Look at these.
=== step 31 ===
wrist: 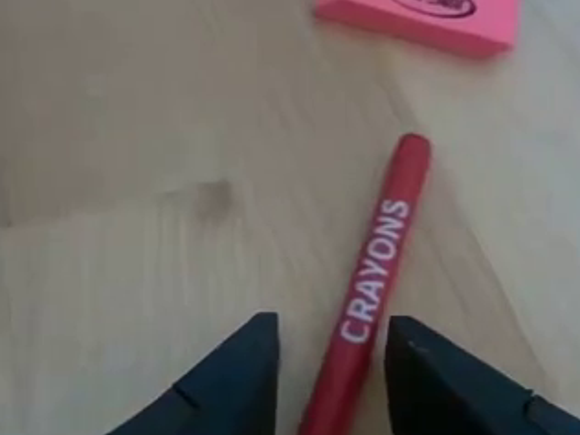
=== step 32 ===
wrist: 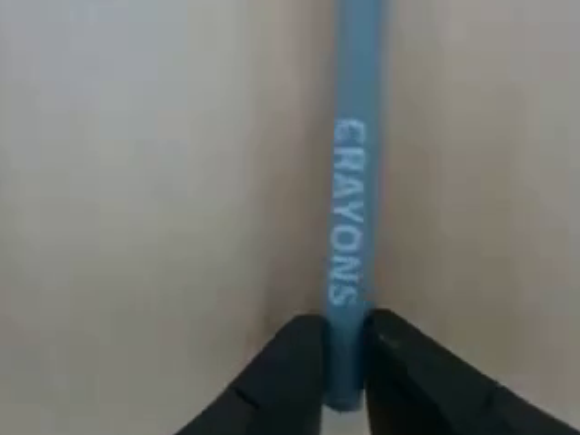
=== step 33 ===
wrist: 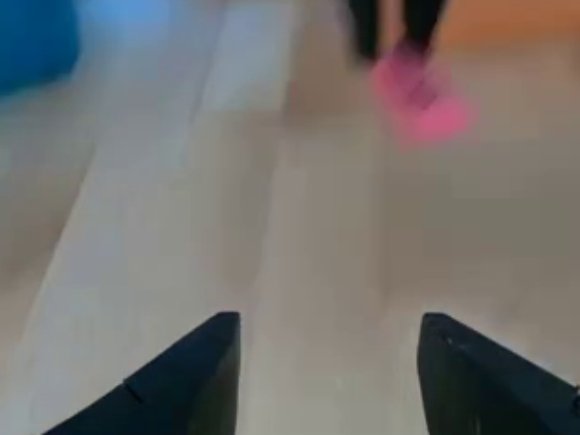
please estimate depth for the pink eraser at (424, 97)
20.0 cm.
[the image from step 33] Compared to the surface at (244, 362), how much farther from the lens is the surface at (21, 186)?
8.2 cm.
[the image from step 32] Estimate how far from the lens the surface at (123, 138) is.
10.2 cm.
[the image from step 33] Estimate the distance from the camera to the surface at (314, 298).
22.8 cm.
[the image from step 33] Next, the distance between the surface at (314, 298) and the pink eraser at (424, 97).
8.4 cm.
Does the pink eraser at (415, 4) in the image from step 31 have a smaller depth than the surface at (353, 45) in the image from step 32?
No.
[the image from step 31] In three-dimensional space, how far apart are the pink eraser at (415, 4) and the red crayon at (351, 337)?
8.5 cm.
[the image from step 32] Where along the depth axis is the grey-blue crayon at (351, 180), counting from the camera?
9.2 cm.
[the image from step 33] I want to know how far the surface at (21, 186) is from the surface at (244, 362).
16.0 cm.
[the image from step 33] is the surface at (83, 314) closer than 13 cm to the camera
No.
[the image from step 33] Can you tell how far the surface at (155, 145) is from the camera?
30.3 cm.
